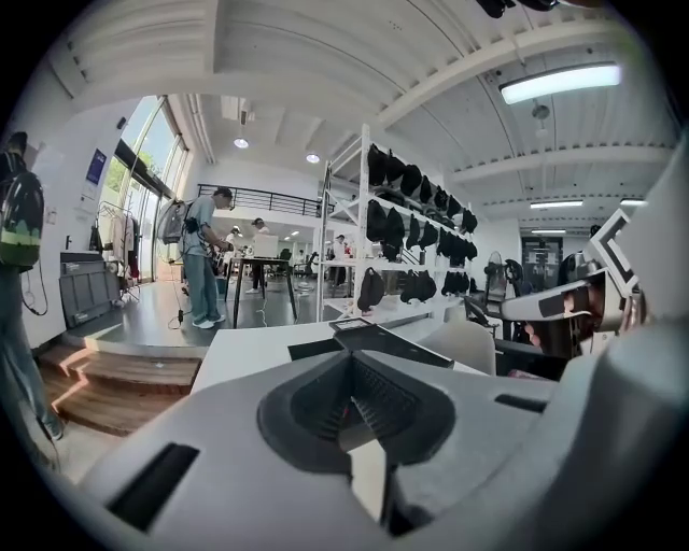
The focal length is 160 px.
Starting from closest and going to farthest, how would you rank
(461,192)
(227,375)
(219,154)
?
(227,375)
(461,192)
(219,154)

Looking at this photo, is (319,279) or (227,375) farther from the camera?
(319,279)

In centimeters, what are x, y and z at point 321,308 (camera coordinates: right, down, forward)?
(-21.7, 32.2, 137.6)

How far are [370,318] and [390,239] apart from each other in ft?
1.709

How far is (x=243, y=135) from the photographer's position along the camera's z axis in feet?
11.222

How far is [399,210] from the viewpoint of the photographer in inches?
41.86

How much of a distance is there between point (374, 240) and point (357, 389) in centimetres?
92.8

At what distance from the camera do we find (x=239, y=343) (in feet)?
1.292

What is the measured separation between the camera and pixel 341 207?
1103 mm

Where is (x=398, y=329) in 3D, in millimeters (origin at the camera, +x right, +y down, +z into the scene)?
(680, 759, 1969)

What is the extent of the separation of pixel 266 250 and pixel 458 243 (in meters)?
2.067

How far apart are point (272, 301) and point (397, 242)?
2.204 metres

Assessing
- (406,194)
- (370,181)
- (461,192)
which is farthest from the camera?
(461,192)

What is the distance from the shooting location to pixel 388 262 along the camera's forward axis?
104.0cm

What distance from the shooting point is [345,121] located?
4.596 feet

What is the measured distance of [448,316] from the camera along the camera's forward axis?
2.330 m

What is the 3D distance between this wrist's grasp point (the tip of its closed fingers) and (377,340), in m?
0.280

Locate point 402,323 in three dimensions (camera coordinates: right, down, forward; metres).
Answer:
(0.783, 0.732, 2.142)

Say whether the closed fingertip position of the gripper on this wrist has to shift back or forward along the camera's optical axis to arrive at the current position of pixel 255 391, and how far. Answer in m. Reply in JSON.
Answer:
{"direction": "back", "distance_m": 0.059}

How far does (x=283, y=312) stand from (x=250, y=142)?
526.6cm

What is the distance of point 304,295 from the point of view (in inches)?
126.92

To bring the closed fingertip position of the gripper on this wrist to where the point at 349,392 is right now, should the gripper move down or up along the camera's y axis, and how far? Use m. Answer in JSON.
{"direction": "down", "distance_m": 0.031}

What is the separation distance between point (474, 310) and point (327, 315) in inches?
69.57

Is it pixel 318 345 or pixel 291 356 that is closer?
pixel 291 356

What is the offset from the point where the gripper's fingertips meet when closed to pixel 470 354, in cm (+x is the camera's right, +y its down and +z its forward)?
(48.2, 27.5, 39.1)

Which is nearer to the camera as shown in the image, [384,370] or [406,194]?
[384,370]

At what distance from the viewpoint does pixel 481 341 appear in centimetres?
48.7
